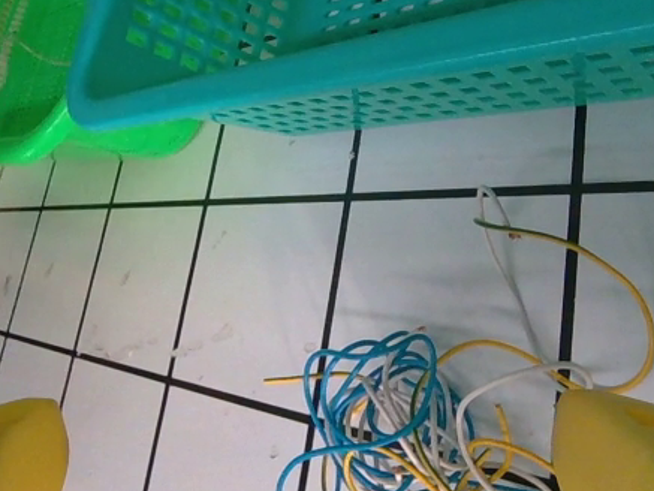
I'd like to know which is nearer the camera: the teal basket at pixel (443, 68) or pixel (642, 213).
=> The teal basket at pixel (443, 68).
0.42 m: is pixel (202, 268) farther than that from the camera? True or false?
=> False.
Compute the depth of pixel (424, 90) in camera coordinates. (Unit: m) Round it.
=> Roughly 0.19 m.
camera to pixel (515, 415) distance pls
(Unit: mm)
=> Roughly 209 mm.
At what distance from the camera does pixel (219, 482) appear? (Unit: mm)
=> Roughly 280 mm.
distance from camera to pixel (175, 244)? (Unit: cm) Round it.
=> Roughly 34 cm.
